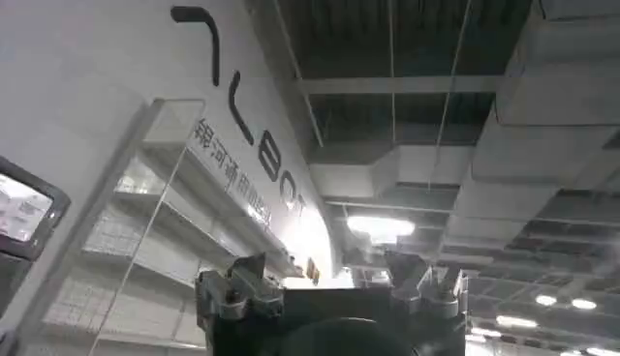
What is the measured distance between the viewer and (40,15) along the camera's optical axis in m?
1.36

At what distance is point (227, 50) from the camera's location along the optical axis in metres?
2.83

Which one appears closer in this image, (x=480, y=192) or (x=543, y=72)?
(x=543, y=72)

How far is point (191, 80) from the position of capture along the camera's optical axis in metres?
2.39

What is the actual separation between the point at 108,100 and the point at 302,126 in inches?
142.80

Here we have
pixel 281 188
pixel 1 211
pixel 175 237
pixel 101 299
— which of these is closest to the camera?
pixel 1 211

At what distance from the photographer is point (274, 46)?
12.562 feet

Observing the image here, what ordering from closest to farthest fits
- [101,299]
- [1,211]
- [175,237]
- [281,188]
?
[1,211] < [101,299] < [175,237] < [281,188]

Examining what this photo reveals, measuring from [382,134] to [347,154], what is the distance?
0.72 m

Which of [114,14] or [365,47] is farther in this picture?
[365,47]

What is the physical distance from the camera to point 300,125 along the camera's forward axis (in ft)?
16.66

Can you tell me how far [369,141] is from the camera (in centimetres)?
563.5

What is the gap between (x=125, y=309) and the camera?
6.183 ft

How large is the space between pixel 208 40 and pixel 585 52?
326.8 centimetres

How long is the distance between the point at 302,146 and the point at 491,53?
115.02 inches

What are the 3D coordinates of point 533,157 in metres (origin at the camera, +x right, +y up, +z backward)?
(2.924, 0.362, -4.235)

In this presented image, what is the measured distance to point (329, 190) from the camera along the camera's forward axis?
6386 millimetres

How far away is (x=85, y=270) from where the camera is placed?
1543 millimetres

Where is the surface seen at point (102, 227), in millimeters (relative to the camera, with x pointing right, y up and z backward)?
(-1100, -226, -1652)

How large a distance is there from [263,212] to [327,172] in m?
2.12

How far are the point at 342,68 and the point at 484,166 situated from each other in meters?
2.51

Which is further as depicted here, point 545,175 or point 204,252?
point 545,175

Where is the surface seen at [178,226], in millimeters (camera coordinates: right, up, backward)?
(-869, -273, -2057)
